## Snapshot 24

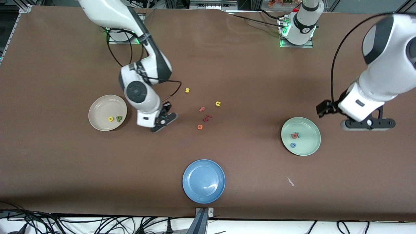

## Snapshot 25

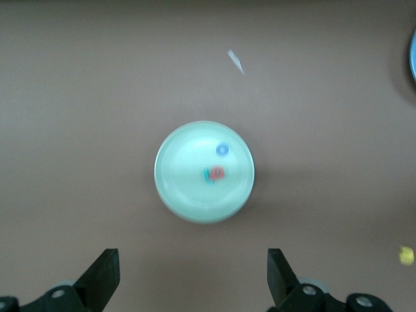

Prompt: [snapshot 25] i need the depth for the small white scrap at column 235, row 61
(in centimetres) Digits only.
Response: 49.3

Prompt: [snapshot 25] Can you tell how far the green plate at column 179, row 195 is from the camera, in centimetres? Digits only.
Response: 52.0

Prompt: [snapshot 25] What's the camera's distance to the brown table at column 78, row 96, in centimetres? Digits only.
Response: 52.1

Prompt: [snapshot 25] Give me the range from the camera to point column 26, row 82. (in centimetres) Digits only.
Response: 52.5

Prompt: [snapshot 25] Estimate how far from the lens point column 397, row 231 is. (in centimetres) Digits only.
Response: 50.9

